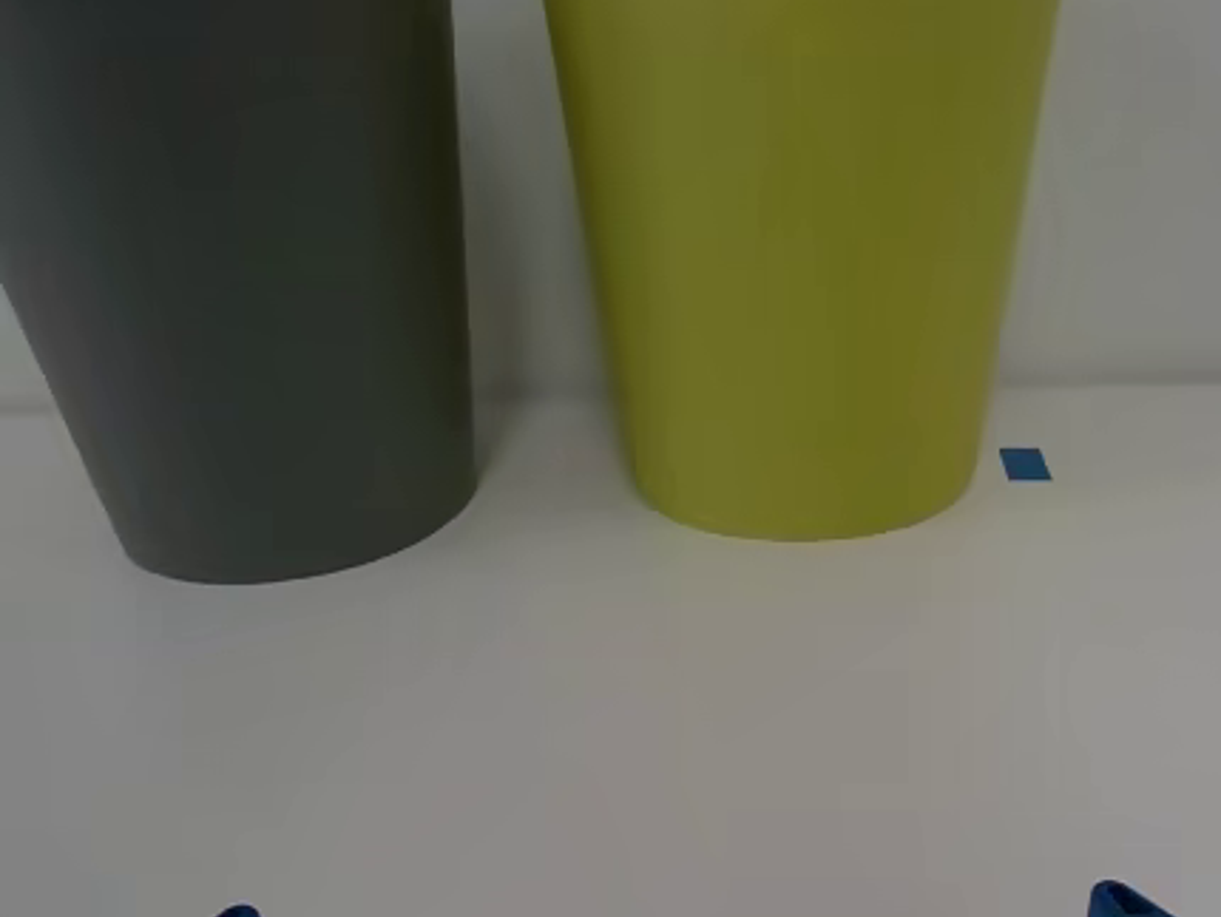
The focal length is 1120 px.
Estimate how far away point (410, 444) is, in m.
0.446
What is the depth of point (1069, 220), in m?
0.551
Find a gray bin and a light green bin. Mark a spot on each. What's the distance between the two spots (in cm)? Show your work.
Gray bin: pixel (256, 262), depth ≈ 37.9 cm
Light green bin: pixel (810, 205), depth ≈ 37.9 cm
Gap in the image plane ≈ 19.0 cm
Depth gap = 37.9 - 37.9 = 0.0 cm
Straight-line distance = √(gap in the image plane² + depth gap²) = √(19.0² + 0.0²) = 19.0 cm
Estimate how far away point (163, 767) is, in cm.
33.9
